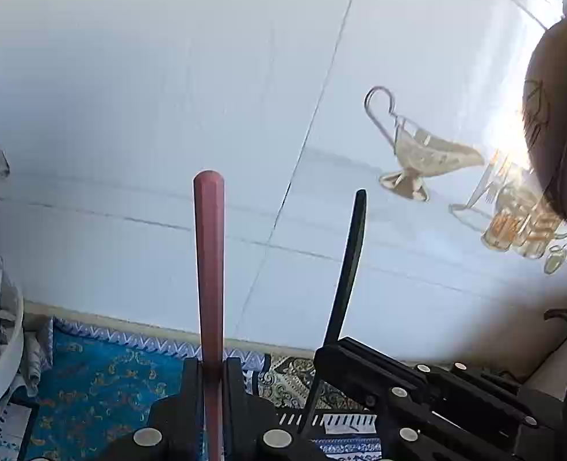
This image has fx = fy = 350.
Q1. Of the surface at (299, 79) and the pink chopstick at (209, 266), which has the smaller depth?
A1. pink chopstick at (209, 266)

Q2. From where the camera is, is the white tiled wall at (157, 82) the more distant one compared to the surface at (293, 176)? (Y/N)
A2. N

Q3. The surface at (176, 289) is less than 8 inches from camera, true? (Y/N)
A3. N

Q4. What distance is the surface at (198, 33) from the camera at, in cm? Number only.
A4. 20.9

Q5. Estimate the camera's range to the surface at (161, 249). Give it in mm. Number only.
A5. 299

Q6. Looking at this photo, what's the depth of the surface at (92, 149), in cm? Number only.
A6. 24.0

